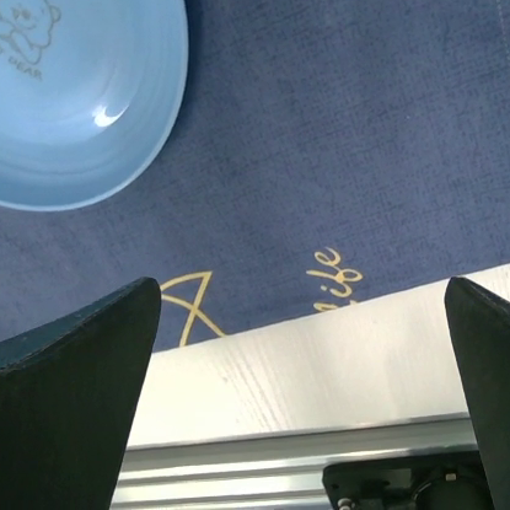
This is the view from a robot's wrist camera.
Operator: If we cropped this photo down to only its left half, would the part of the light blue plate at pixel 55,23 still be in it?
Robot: Yes.
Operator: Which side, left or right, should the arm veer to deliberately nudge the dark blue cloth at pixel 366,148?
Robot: Right.
